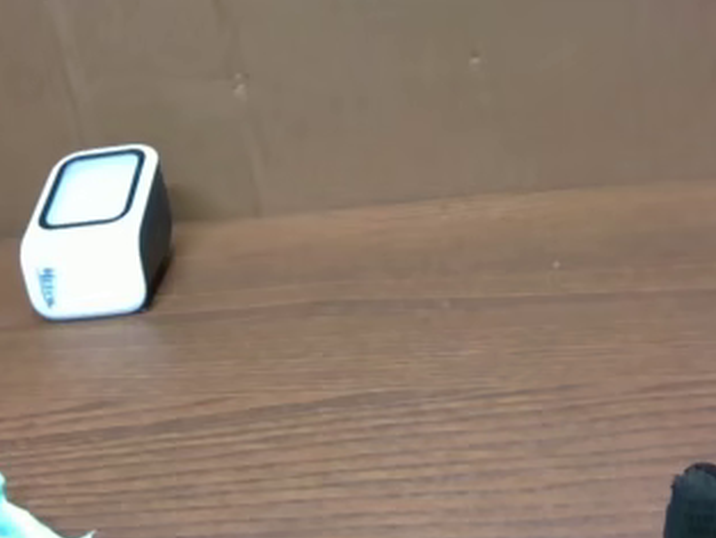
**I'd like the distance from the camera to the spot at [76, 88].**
About 63.0cm.

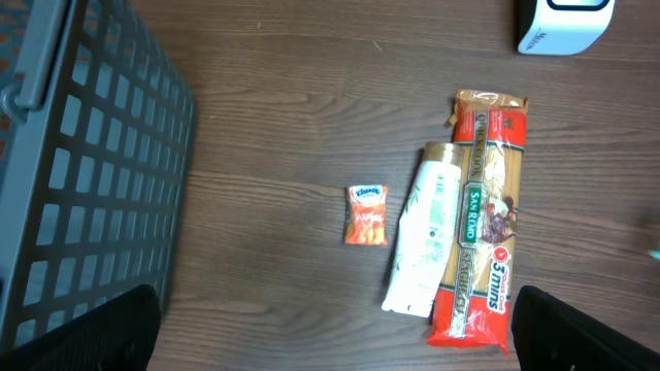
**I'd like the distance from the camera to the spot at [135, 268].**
About 33.1cm.

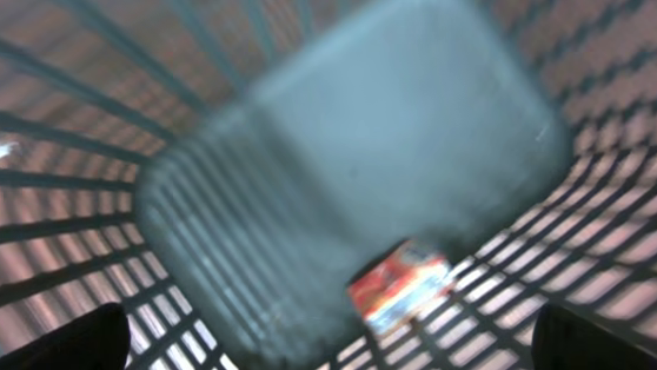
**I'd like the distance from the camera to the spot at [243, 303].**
About 34.2cm.

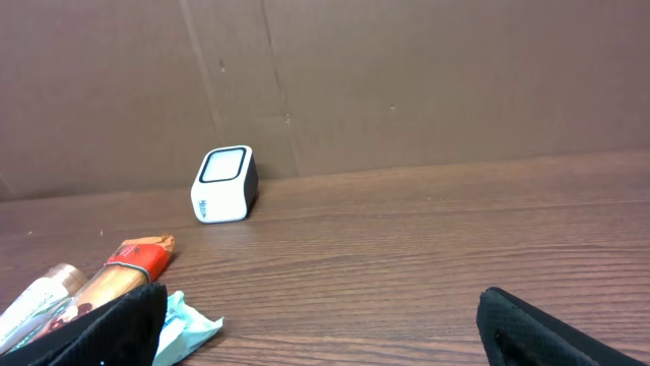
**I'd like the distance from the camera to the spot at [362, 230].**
About 45.4cm.

